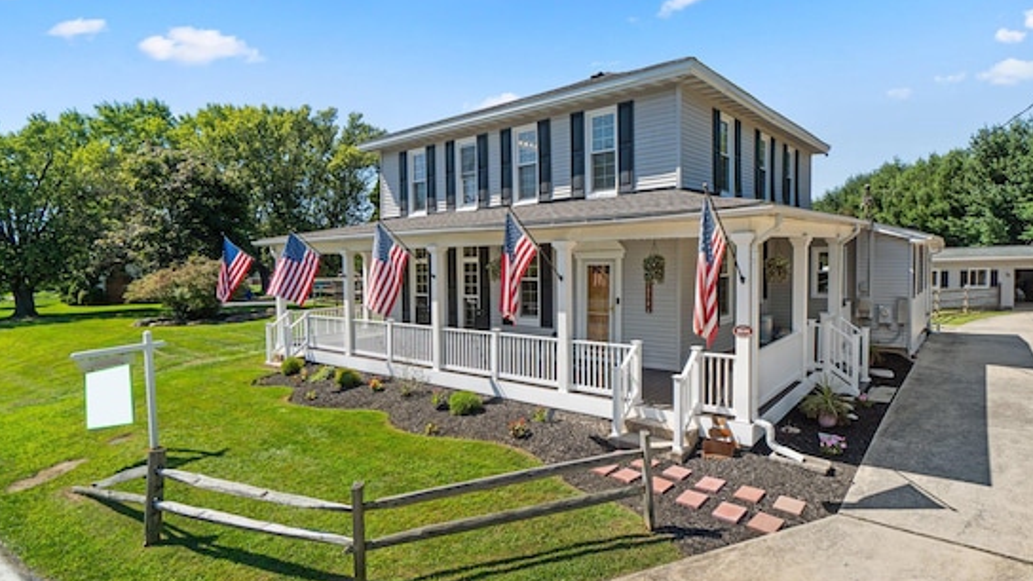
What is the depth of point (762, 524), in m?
5.428
